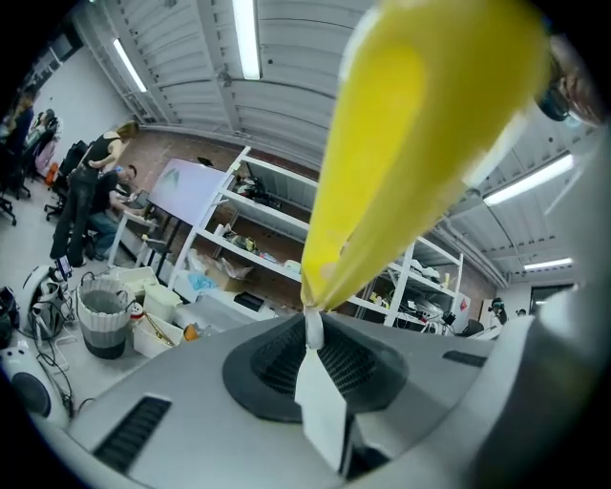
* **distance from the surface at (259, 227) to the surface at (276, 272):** 2.1 feet
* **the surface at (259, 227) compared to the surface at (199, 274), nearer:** The surface at (199, 274)
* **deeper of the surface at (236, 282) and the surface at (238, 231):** The surface at (238, 231)
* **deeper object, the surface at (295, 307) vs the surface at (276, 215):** The surface at (295, 307)
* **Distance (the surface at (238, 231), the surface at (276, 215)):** 2.8 feet
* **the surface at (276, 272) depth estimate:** 5.9 feet
